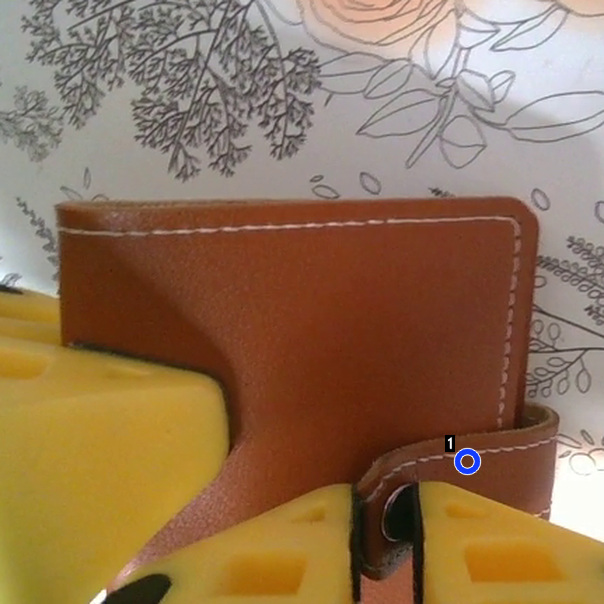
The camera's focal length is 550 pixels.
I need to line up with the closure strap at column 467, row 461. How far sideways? 0.014m right
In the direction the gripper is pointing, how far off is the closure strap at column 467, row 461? 0.006m
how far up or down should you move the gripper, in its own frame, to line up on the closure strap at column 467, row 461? 0.005m up
